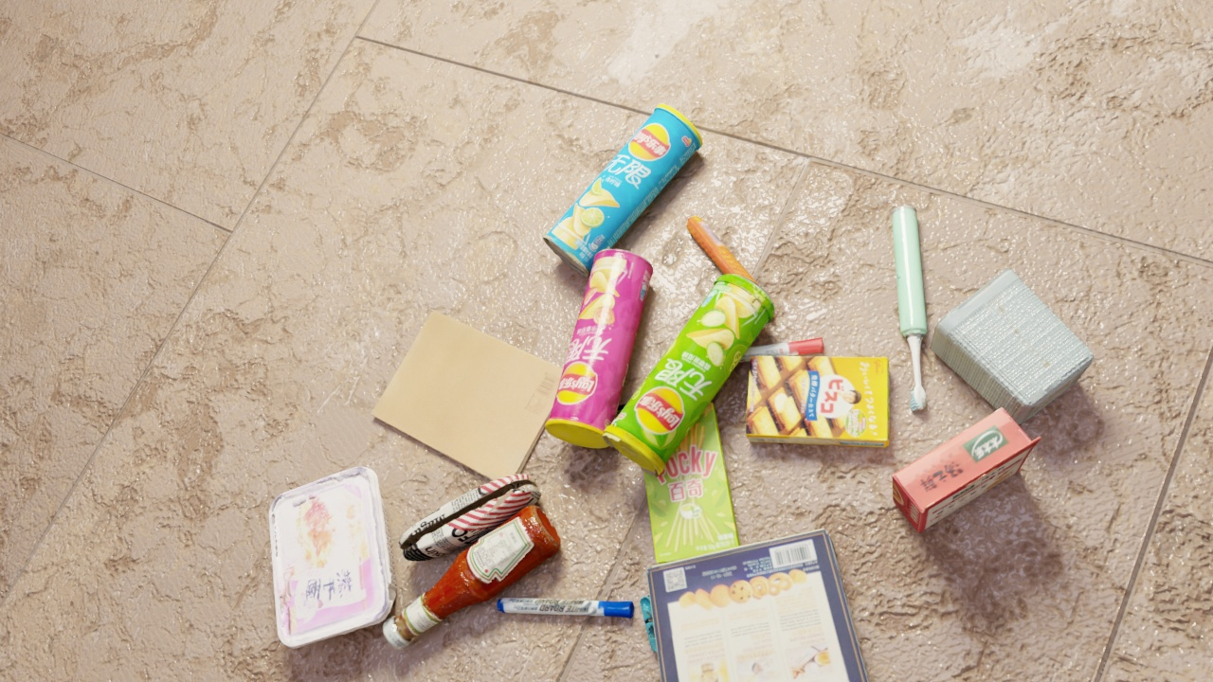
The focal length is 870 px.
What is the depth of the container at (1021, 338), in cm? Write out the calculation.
Edges: (963, 301), (1058, 396)
Physical size across the line of sight ≈ 12.7 cm
Size in pixels = √((1058 - 963)² + (396 - 301)²) = 134 px
Depth = focal length · physical size / size in pixels = 870 · 12.7 / 134 = 82.5 cm
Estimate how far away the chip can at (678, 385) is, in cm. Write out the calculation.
Edges: (754, 282), (628, 458)
Physical size across the line of sight ≈ 22.2 cm
Size in pixels = √((754 - 628)² + (458 - 282)²) = 216 px
Depth = focal length · physical size / size in pixels = 870 · 22.2 / 216 = 89.4 cm
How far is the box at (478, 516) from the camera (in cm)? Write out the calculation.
Edges: (404, 557), (531, 479)
Physical size across the line of sight ≈ 15.9 cm
Size in pixels = √((531 - 404)² + (557 - 479)²) = 149 px
Depth = focal length · physical size / size in pixels = 870 · 15.9 / 149 = 92.8 cm
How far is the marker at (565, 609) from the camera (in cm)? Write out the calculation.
Edges: (496, 604), (633, 609)
Physical size across the line of sight ≈ 14.1 cm
Size in pixels = √((633 - 496)² + (609 - 604)²) = 137 px
Depth = focal length · physical size / size in pixels = 870 · 14.1 / 137 = 89.5 cm
